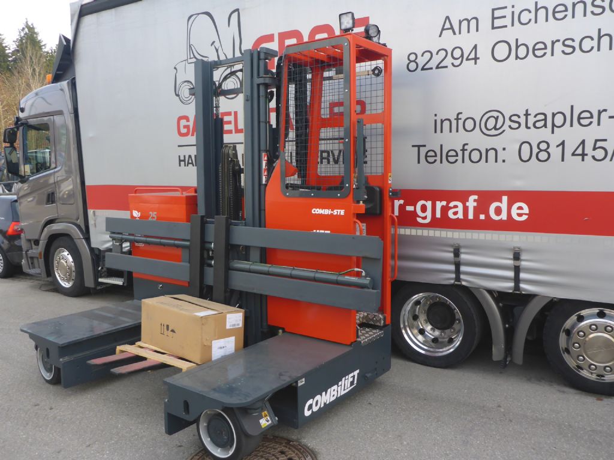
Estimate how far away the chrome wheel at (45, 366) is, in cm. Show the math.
Edge pixels: (35, 351), (53, 383)
True size ~ 30.2 cm
Apparent size = sqrt((53 - 35)**2 + (383 - 351)**2) = 37 px
Focal length ~ 500 px
Distance = focal length * true size / apparent size = 500 * 30.2 / 37 = 408.1 cm
